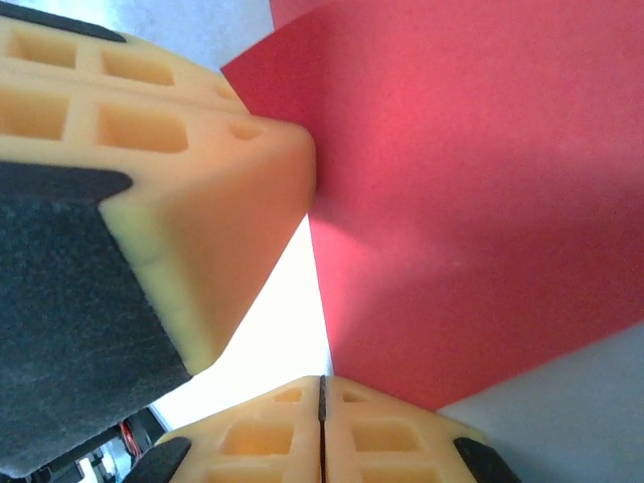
the spot at pixel 460,456 observed depth: 0.06 m
estimated depth of the spot at pixel 359,445: 0.07 m
distance between the spot at pixel 286,396 and the spot at pixel 359,445: 0.02 m
range to the spot at pixel 286,396: 0.08 m
measured depth of the spot at pixel 372,310: 0.07 m
3D dist the spot at pixel 370,351 to the spot at pixel 372,310: 0.01 m
camera depth of the spot at pixel 370,351: 0.08 m
the spot at pixel 354,432 ↔ the spot at pixel 460,456 distance: 0.02 m
